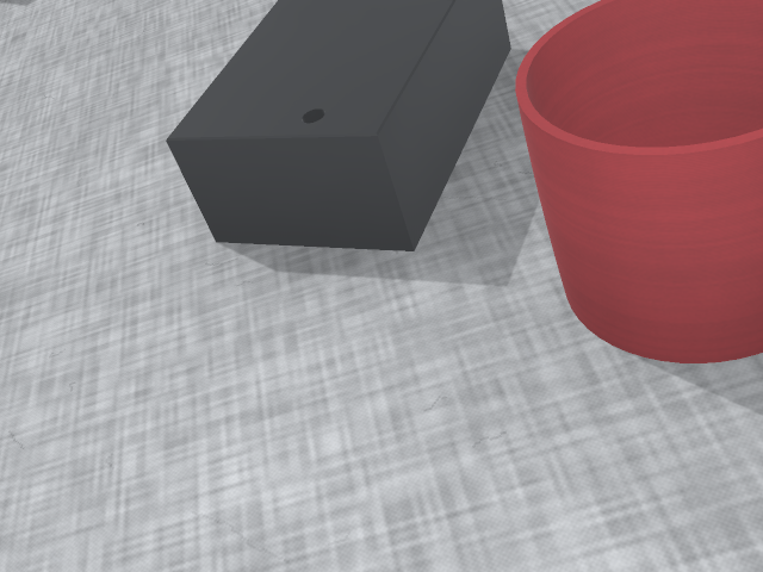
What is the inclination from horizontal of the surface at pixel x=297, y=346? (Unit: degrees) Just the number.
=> 0
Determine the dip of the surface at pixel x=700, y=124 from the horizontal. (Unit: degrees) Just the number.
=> 87
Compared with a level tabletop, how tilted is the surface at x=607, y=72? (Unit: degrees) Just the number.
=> 88
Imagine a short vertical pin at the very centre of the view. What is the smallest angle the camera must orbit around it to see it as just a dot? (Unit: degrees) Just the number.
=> 49
